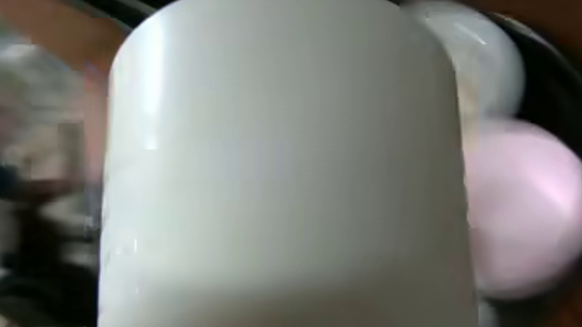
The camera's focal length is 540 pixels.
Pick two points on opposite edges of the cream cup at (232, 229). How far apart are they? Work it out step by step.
Real span ≈ 5.6 cm
Edges: (102, 229), (466, 229)
Apparent span = 466 - 102 = 364 px
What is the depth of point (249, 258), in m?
0.067
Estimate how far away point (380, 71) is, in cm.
7.7
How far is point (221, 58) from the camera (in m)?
0.074
